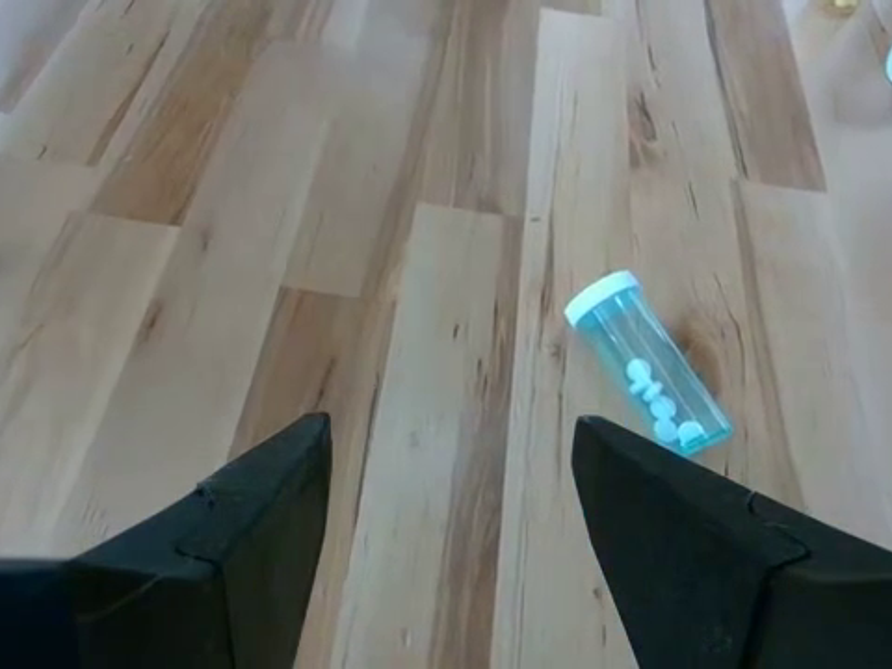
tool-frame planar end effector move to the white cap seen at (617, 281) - Right 2.3 inches and up 0.2 inches
